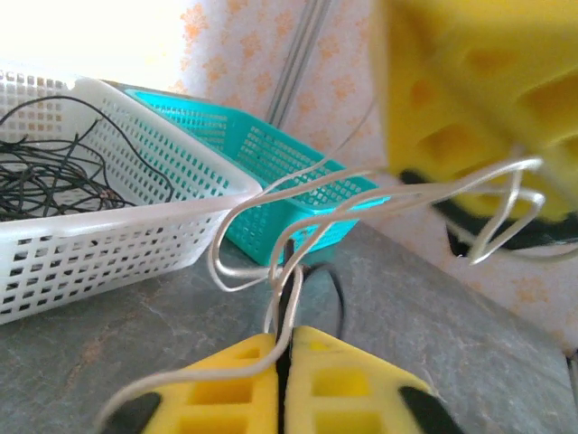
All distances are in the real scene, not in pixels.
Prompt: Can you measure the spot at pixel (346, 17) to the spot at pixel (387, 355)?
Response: 67.4 cm

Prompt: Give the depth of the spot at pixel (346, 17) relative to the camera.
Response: 73.8 cm

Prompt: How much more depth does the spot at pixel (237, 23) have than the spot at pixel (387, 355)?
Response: 27.8 cm

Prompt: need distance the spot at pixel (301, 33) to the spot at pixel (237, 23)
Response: 17.8 cm

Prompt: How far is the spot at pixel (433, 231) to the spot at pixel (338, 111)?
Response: 32.5 cm

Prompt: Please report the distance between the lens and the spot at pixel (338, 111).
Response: 77.8 cm

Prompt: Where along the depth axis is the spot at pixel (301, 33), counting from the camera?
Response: 76.7 cm

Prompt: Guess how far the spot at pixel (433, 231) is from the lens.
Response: 69.7 cm

